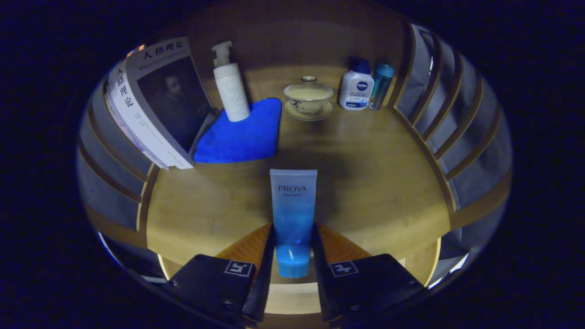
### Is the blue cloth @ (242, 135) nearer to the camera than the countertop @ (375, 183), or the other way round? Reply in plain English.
The countertop is nearer the lens.

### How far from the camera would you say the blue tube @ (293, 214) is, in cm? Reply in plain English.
Maybe 12 cm.

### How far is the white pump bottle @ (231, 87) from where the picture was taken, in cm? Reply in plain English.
The depth is 18 cm.

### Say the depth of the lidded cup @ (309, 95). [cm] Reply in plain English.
Maybe 19 cm.

